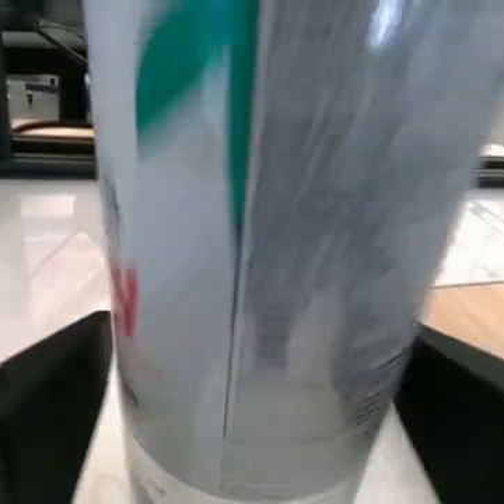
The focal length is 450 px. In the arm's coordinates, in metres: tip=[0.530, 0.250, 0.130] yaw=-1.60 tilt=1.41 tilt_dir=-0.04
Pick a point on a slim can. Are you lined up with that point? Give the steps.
Slim can: at (291, 112)
Going straight down, the gripper lands: below the picture
Offset right in the picture ≈ -0.005 m
Offset up in the picture ≈ -0.035 m, ignoring height (the point only appears above the landing spot because of the viewpoint)
Picture right, in the arm's axes = (cos(yaw), sin(yaw)) = (cos(-1.60), sin(-1.60)) = (-0.029, -1.000)
Picture up, in the arm's axes = (-sin(yaw), cos(yaw)) = (1.000, -0.029)
Move = offset right * picture right + offset up * picture up = -0.005 * (-0.029, -1.000) + (-0.035) * (1.000, -0.029) = (-0.035, 0.006) m
Target = tip + move = (0.530, 0.250) + (-0.035, 0.006) = (0.495, 0.256) m
Distance to move = sqrt((-0.035)^2 + 0.006^2) = 0.036 m
Lined up (within 0.02 m)? 0.036 >= 0.02, so no
